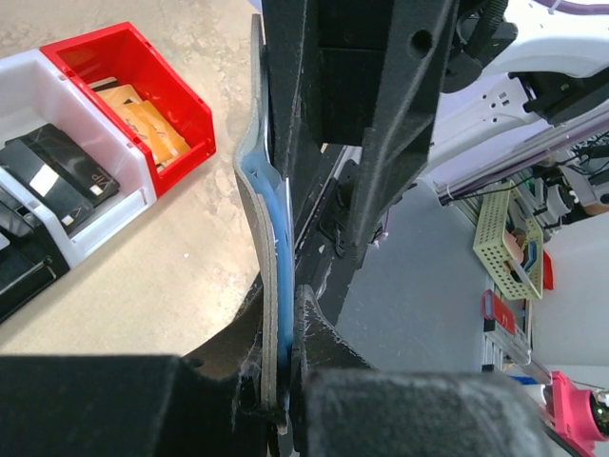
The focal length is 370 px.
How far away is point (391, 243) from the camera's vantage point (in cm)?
74.6

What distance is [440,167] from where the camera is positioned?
3.009 ft

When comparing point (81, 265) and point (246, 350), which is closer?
point (246, 350)

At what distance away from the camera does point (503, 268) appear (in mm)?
924

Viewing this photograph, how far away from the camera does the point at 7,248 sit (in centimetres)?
34.5

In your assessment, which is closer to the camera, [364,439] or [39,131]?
[364,439]

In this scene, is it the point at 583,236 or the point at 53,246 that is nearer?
the point at 53,246

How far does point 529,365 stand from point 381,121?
98.9 cm

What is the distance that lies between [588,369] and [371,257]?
2.471 m

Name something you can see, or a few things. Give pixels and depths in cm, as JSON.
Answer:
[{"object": "red bin", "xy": [181, 104], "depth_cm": 48.3}, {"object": "white bin", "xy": [95, 224], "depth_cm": 37.3}, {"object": "holder", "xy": [269, 219], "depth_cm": 10.3}]

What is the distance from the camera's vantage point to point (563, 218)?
1459 mm

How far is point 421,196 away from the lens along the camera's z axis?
2.909 feet

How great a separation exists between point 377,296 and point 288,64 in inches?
22.49

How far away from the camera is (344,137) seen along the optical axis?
19.2cm

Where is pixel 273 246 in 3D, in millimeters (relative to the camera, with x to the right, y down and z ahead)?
(-9, 4, 98)

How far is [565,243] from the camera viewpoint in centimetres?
309.4

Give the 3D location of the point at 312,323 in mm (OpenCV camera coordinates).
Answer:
(1, 25, 102)

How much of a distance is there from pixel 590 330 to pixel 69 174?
310.7 centimetres
